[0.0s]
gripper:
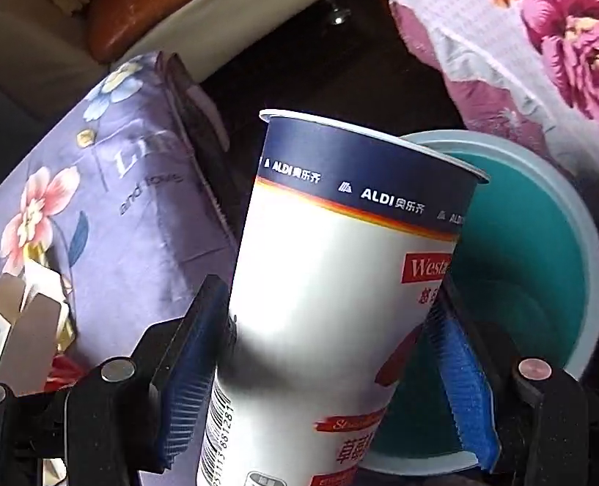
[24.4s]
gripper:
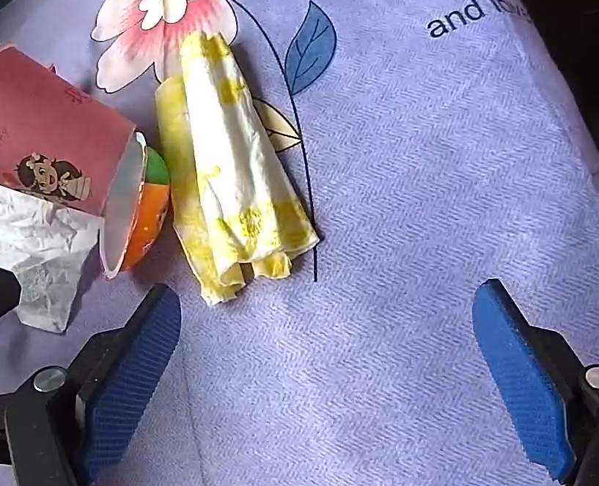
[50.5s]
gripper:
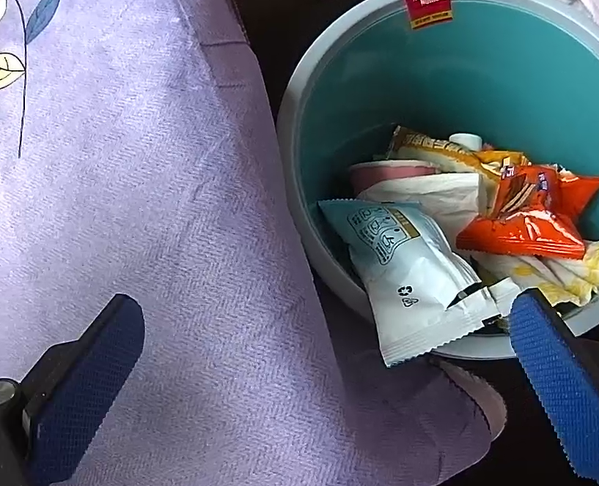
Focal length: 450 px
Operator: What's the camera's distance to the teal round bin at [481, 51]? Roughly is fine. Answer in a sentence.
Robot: The teal round bin at [481, 51] sits 29 cm from the camera.
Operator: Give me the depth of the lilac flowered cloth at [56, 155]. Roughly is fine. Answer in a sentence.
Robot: The estimated depth of the lilac flowered cloth at [56, 155] from the camera is 21 cm.
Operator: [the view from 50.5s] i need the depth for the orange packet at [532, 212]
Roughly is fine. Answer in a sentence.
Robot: The orange packet at [532, 212] appears at a camera distance of 24 cm.
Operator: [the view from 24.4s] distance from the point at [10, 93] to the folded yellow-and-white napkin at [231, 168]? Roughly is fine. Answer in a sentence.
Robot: The real-world distance between the point at [10, 93] and the folded yellow-and-white napkin at [231, 168] is approximately 11 cm.
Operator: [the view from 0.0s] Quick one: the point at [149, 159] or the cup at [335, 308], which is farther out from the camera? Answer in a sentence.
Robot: Out of the cup at [335, 308] and the point at [149, 159], the one further from the camera is the point at [149, 159].
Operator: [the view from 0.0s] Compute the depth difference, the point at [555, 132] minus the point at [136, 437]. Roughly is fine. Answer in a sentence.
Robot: Depth-wise, the point at [555, 132] exceeds the point at [136, 437] by 30 cm.
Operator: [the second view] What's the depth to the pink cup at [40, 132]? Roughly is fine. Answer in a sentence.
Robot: Along the camera's viewing axis, the pink cup at [40, 132] is 18 cm out.
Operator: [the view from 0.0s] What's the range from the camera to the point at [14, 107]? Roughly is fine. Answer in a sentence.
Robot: The camera is separated from the point at [14, 107] by 90 cm.
